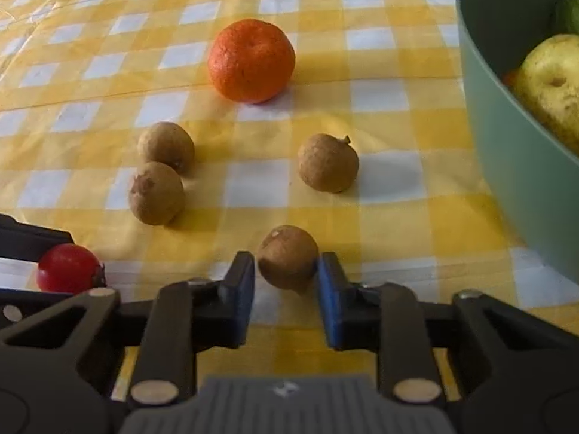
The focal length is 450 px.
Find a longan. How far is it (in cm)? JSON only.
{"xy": [287, 256], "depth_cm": 16.3}
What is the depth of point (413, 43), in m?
0.274
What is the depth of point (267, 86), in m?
0.237
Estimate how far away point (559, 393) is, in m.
0.050
